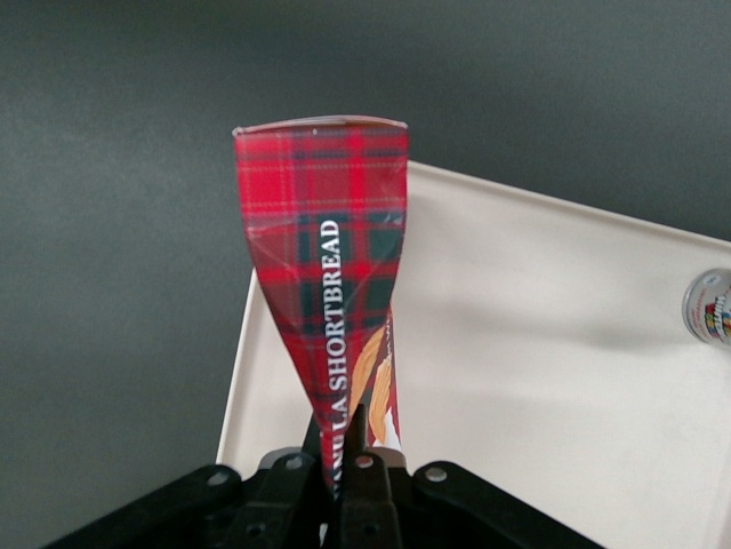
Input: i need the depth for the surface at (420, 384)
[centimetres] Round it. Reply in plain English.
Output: The estimated depth of the surface at (420, 384) from the camera is 28cm.
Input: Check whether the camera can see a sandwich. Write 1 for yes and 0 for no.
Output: 0
